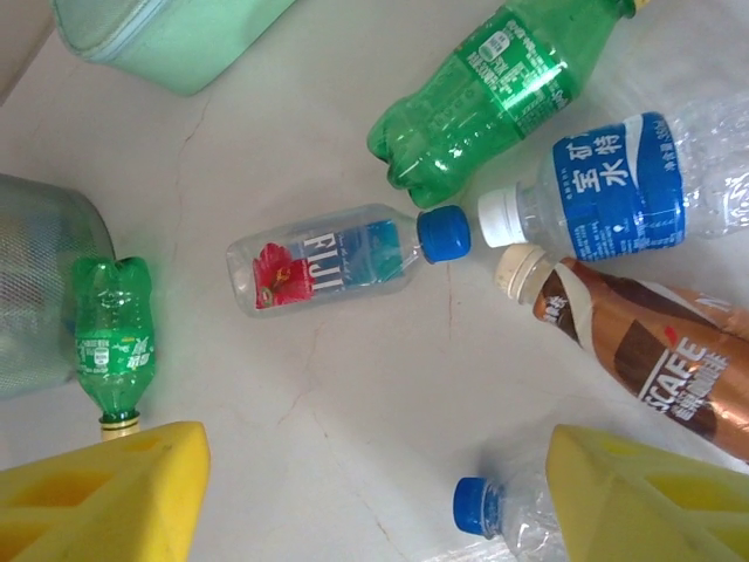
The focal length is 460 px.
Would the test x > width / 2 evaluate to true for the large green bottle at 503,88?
Yes.

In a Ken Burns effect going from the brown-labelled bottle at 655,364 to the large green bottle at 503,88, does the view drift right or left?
Left.

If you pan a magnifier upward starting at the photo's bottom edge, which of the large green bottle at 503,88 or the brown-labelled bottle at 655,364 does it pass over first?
The brown-labelled bottle.

